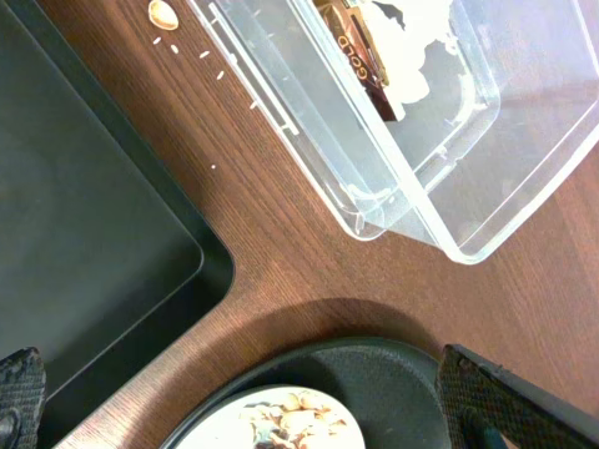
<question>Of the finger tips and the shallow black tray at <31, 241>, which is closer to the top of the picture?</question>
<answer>The shallow black tray at <31, 241></answer>
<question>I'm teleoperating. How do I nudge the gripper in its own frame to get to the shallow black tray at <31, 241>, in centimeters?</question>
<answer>Left 13.1 centimeters, down 4.6 centimeters, forward 14.8 centimeters</answer>
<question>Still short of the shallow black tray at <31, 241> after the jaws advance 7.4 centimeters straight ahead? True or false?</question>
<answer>True</answer>
